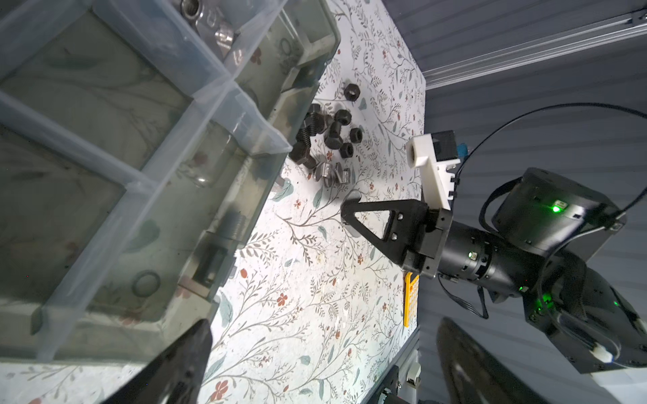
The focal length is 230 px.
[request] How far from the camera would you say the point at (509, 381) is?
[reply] 63 millimetres
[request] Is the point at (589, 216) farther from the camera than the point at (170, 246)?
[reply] Yep
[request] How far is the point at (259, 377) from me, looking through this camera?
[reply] 233 millimetres
